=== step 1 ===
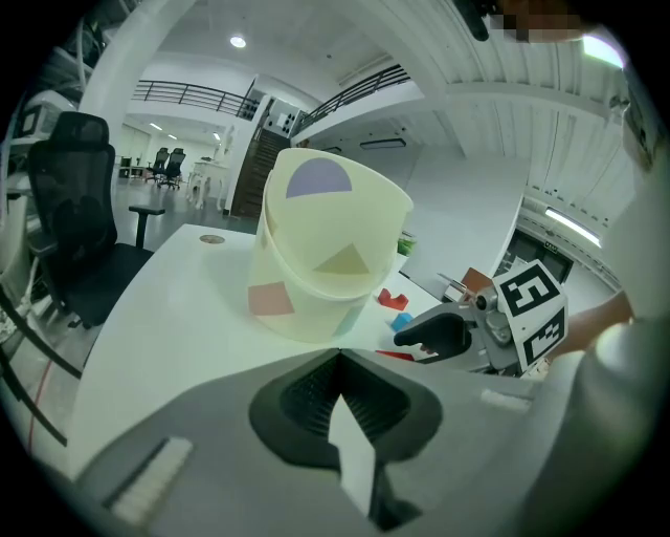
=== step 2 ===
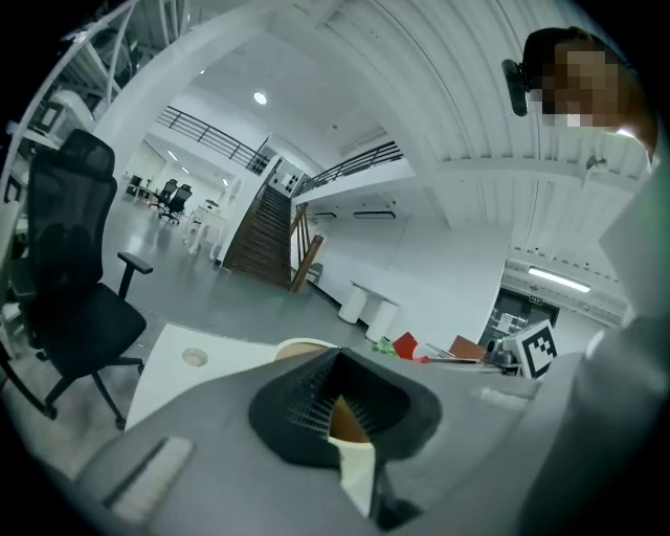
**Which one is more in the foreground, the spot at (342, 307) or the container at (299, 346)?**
The container at (299, 346) sits closer.

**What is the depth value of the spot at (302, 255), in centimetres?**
About 335.0 centimetres from the camera.

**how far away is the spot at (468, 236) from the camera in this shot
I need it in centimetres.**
Looks like 212.9 centimetres.

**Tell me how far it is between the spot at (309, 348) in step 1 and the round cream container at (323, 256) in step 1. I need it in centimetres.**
I'd say 11.0 centimetres.

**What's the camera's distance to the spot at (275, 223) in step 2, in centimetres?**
386.8 centimetres.

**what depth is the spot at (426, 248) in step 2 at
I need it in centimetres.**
Maybe 258.3 centimetres.

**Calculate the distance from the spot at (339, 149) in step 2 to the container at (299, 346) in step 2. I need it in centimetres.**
Just about 639.5 centimetres.

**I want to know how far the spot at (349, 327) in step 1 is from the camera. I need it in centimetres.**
That's 19.0 centimetres.

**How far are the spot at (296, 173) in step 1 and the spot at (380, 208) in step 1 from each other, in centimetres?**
Just about 7.5 centimetres.

